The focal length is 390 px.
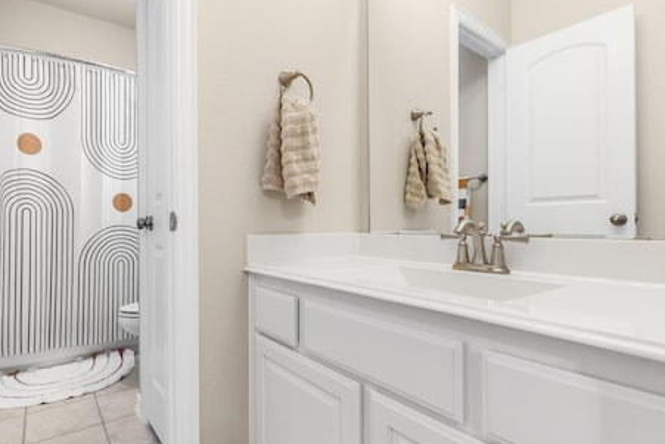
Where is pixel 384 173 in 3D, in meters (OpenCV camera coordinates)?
(0.19, -0.19, 1.56)

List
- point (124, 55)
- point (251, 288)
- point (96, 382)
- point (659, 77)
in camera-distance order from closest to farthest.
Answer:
point (659, 77) → point (251, 288) → point (96, 382) → point (124, 55)

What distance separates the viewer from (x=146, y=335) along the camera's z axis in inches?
64.8

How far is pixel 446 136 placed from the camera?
1.38m

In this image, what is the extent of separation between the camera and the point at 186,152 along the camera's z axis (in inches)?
44.1

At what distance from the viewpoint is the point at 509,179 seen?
3.89 ft

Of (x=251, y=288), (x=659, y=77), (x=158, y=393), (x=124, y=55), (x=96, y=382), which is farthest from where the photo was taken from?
(x=124, y=55)

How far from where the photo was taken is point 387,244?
58.6 inches

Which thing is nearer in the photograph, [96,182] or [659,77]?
[659,77]

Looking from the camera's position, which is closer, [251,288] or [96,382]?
[251,288]

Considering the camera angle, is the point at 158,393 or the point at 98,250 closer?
the point at 158,393

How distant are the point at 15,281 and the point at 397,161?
92.7 inches

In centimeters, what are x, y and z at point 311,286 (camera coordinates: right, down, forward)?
(-6, 17, 101)

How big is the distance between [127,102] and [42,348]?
172 cm

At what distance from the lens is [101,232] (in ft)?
8.15

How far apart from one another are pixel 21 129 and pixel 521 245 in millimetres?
2733

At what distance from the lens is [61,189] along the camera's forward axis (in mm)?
2327

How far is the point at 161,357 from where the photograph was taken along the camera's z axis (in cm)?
150

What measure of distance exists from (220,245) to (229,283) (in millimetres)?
131

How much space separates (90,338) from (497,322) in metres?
2.67

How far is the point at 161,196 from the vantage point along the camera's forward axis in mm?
1458

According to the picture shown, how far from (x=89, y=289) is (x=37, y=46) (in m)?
1.88

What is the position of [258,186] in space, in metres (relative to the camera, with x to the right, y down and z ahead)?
(-0.26, -0.12, 1.30)
